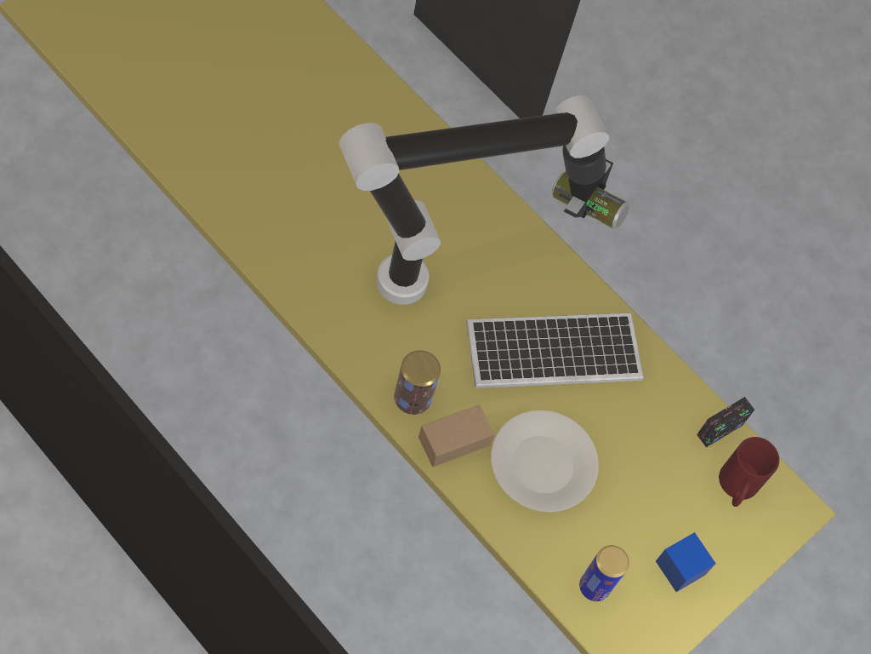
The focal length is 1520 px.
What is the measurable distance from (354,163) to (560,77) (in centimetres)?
163.4

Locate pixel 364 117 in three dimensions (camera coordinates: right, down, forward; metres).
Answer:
(-0.134, -0.394, 2.875)

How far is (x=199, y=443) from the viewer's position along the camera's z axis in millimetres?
3227

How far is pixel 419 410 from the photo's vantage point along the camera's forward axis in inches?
102.07

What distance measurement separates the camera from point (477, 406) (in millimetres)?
2575

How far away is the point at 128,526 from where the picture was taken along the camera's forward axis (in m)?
2.909

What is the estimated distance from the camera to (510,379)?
2646mm

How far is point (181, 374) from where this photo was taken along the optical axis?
3.294 m

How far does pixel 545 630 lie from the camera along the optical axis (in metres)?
3.137

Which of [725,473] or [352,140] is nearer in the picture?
[352,140]

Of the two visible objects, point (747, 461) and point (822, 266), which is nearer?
point (747, 461)

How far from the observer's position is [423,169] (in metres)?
2.840

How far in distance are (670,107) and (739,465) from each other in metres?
1.488

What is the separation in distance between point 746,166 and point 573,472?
4.665 ft

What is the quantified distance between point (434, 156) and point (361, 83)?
2.091ft

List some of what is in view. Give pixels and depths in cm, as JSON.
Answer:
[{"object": "can", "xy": [604, 573], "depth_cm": 238.1}, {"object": "plate", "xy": [544, 461], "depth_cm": 259.5}]

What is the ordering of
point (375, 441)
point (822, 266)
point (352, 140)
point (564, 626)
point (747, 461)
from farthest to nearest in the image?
point (822, 266)
point (375, 441)
point (747, 461)
point (564, 626)
point (352, 140)

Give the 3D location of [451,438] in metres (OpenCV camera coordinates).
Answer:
(0.026, 0.187, 2.541)
